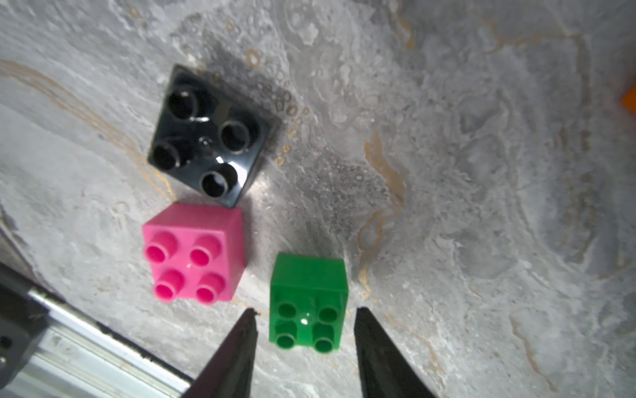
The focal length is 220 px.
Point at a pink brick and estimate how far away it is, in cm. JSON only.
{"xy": [193, 236], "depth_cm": 8.3}
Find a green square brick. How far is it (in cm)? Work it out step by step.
Position in the image: (308, 286)
Endpoints: (270, 299), (346, 307)
Span in pixels = sqrt((346 - 270)**2 + (307 - 299)**2) = 76 px
Actual span ~ 3.0 cm
Depth = focal length * actual span / span in pixels = 220 * 3.0 / 76 = 8.7 cm
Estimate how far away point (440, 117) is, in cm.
8.3
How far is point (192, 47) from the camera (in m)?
0.08
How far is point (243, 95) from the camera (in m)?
0.08
